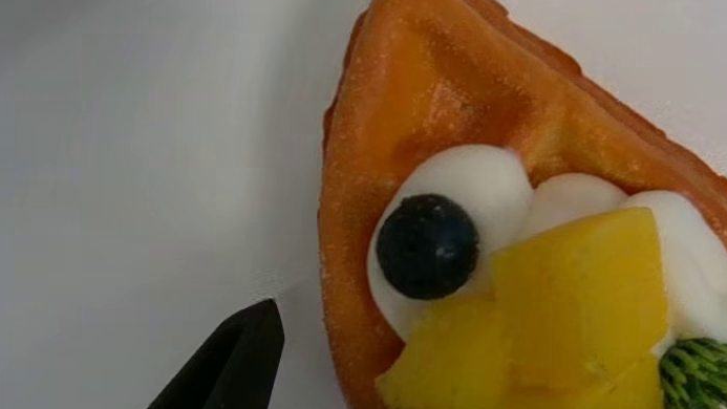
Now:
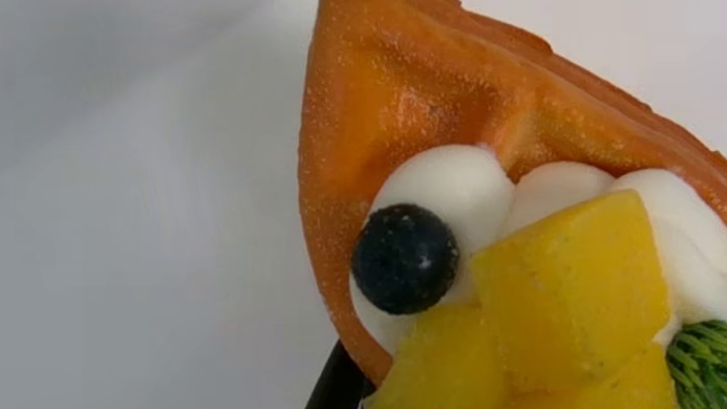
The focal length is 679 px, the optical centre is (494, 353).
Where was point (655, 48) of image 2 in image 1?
[711, 27]
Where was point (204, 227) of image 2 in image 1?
[106, 258]
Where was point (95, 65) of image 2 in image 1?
out of view
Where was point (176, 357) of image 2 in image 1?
out of view
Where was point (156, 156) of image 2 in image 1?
[37, 164]
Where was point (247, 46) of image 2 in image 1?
[154, 14]
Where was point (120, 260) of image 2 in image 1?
out of view
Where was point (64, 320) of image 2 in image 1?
out of view
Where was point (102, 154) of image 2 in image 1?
out of view
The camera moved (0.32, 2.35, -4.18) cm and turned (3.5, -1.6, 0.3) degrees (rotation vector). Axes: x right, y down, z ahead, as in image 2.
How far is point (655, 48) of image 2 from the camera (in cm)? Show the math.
In image 1: (711, 27)
Lens distortion: small
With the camera's turn undone = (711, 27) rotated by (-3.5, 1.6, -0.3) degrees = (724, 73)
Shift in x = 724 − 655 = 69 px
Pixels from centre = 724 − 494 = 230 px
Depth = (focal length × move right − pixels from centre × move ahead) / shift = (679 × 0.32 − 230 × (-4.18)) / 69 = (217.28 − (-961.4)) / 69 = 1178.68 / 69 = 17.1 cm
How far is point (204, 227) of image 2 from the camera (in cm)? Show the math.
In image 1: (106, 258)
Lens distortion: small
With the camera's turn undone = (106, 258) rotated by (-3.5, 1.6, -0.3) degrees = (133, 303)
Shift in y = 303 − 227 = 76 px
Pixels from centre = 303 − 353 = -50 px
Depth = (focal length × move down − pixels from centre × move ahead) / shift = (679 × 2.35 − (-50) × (-4.18)) / 76 = (1595.65 − 209) / 76 = 1386.65 / 76 = 18.2 cm
